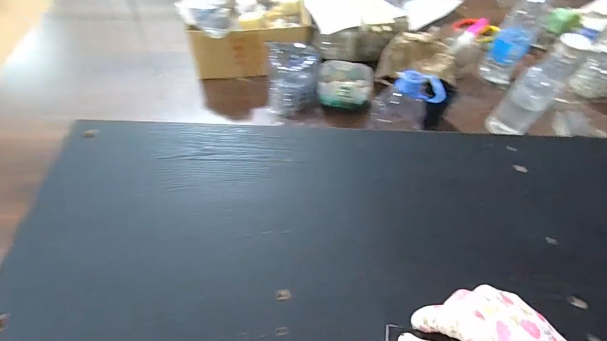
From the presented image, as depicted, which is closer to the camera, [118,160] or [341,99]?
[118,160]

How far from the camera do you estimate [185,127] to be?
0.51m

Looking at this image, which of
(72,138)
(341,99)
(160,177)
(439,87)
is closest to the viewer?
(72,138)

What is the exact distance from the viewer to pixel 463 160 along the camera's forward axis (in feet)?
1.78

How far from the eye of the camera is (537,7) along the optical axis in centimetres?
59.9

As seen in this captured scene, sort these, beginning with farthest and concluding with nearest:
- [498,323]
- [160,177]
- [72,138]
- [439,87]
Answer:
1. [439,87]
2. [160,177]
3. [72,138]
4. [498,323]

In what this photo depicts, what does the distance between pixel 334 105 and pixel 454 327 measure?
483 millimetres

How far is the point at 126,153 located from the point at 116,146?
18mm

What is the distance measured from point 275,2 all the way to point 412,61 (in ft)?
1.04

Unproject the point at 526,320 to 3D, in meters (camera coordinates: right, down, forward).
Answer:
(0.159, 0.107, 0.233)

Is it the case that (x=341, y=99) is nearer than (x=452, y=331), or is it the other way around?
(x=452, y=331)

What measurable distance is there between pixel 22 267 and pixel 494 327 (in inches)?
17.36

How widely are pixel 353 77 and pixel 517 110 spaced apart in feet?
1.02

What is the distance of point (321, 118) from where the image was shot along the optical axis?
2.154 feet

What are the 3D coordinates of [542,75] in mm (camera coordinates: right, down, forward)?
(403, -161, 547)

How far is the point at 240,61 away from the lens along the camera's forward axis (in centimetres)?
65.1

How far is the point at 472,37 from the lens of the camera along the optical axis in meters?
0.67

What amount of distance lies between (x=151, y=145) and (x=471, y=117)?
609 millimetres

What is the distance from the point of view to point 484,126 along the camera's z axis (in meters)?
0.65

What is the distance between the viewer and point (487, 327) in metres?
0.23

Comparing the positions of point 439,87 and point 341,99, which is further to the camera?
point 341,99

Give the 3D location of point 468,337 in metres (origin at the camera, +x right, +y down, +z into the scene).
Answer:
(0.116, 0.118, 0.230)

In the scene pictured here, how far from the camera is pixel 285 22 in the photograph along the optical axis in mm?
644
